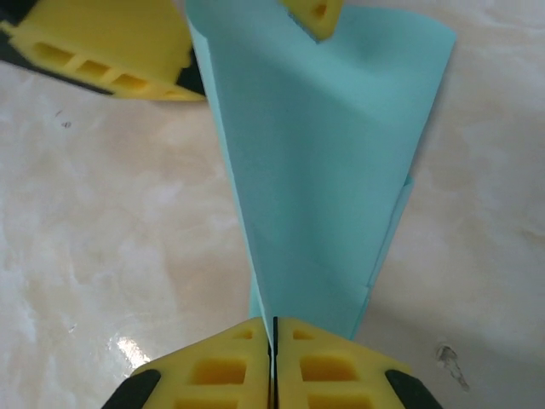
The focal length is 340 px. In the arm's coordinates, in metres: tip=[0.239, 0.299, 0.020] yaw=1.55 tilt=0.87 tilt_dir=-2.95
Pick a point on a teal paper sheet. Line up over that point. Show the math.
Teal paper sheet: at (320, 123)
Where the gripper would land: (283, 336)
Gap right in the picture ≈ 0.015 m
Gap up in the picture ≈ 0.073 m
Picture right, in the arm's axes = (cos(yaw), sin(yaw)) = (cos(1.55), sin(1.55)) = (0.021, 1.000)
Picture up, in the arm's axes = (-sin(yaw), cos(yaw)) = (-1.000, 0.021)
Move = gap right * picture right + gap up * picture up = 0.015 * (0.021, 1.000) + 0.073 * (-1.000, 0.021) = (-0.073, 0.017) m
New position = tip + move = (0.239, 0.299) + (-0.073, 0.017) = (0.166, 0.316) m
Length of the move = sqrt((-0.073)^2 + 0.017^2) = 0.075 m
Lined up to begin with (within 0.02 m)? 0.075 >= 0.02, so no
